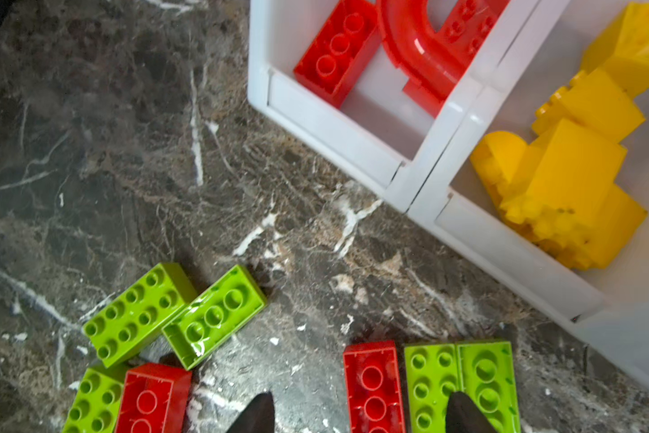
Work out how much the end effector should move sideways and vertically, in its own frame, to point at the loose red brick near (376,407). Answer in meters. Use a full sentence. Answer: It's 0.012 meters to the right and 0.078 meters down in the gripper's frame.
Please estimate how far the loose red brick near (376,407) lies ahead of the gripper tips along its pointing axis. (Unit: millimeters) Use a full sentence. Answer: To be level with the loose red brick near (376,407), the gripper must still advance 56 millimeters.
